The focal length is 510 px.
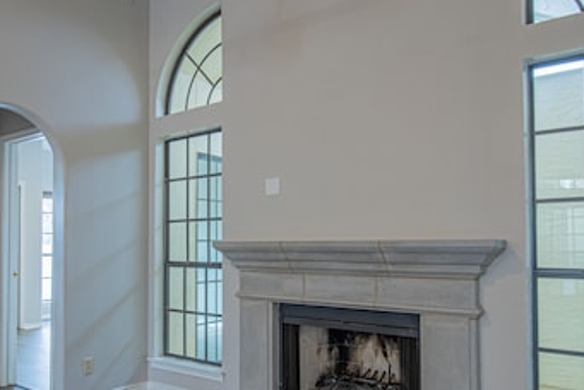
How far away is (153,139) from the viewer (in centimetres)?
460

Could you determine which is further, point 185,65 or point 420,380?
point 185,65

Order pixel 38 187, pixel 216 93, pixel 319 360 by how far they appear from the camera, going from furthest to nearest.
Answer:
pixel 38 187 → pixel 216 93 → pixel 319 360

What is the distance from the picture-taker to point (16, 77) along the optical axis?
3.66 meters

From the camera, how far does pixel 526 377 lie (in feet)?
8.88

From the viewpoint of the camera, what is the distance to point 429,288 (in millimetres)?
2954

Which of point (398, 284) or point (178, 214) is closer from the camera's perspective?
point (398, 284)

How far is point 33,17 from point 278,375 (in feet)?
10.5

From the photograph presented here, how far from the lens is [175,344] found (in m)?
4.40

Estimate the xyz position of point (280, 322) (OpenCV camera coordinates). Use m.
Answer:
(-0.09, 0.91, 3.59)

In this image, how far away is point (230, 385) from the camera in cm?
384

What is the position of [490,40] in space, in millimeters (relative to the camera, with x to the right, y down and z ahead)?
(1078, -838, 2968)

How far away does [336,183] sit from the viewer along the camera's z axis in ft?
11.4

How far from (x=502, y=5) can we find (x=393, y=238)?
141cm

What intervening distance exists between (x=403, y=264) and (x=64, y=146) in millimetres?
2707

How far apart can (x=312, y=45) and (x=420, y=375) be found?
2.29 m

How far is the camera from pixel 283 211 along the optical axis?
12.2ft

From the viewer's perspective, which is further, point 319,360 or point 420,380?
point 319,360

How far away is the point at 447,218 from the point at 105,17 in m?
3.23

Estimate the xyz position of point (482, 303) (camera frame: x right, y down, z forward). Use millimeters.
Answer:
(1036, 603, 2849)

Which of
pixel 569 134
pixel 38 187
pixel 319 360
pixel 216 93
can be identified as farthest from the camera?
pixel 38 187

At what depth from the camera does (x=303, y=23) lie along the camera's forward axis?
3.75 m

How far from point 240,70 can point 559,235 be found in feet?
8.15
